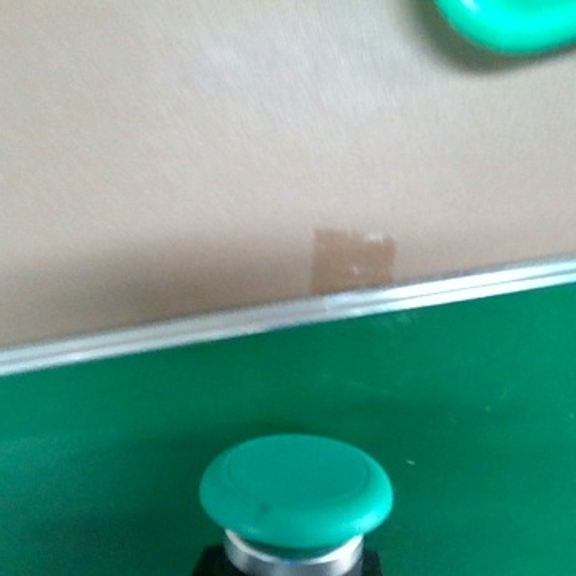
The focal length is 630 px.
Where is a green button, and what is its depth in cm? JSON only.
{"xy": [290, 491], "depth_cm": 12.6}
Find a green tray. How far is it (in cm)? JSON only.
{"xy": [504, 12], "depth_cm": 18.1}
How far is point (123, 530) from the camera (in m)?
0.169
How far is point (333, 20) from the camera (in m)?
0.200
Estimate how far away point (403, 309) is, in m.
0.159
